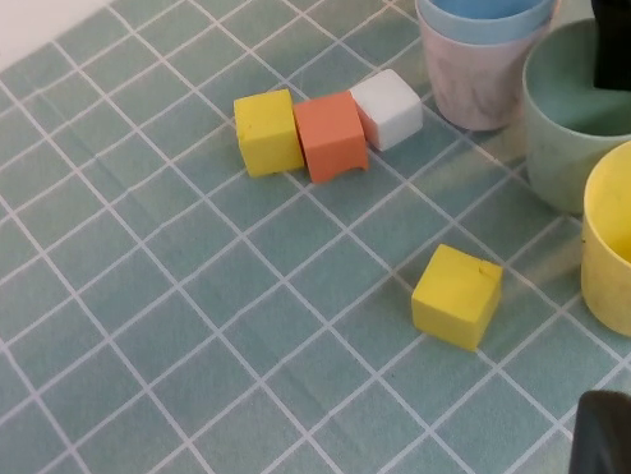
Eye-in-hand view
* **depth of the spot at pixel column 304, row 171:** 0.48m
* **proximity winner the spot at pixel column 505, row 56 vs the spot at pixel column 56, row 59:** The spot at pixel column 505, row 56
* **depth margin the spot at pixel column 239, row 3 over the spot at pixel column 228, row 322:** 0.14m
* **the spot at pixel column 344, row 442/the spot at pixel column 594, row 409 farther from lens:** The spot at pixel column 344, row 442
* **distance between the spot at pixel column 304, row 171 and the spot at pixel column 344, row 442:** 0.17m
